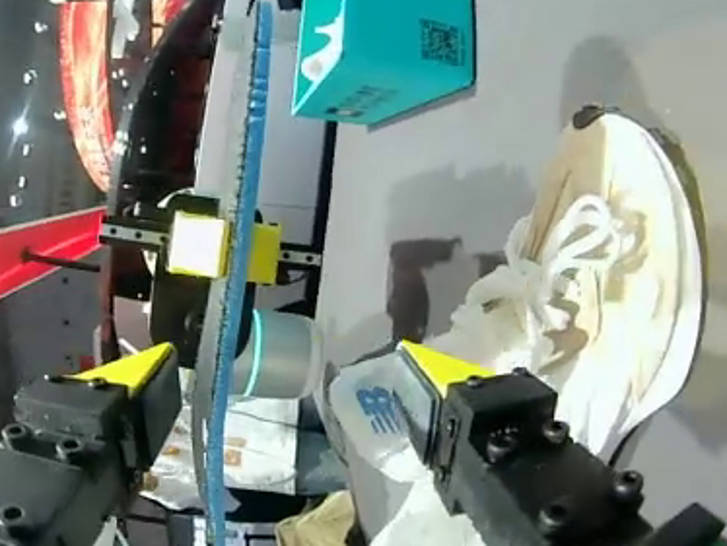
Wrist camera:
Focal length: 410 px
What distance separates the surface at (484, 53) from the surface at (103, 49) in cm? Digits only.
627.8
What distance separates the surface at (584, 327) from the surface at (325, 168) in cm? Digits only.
262.7
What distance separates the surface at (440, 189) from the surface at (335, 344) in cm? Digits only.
48.3
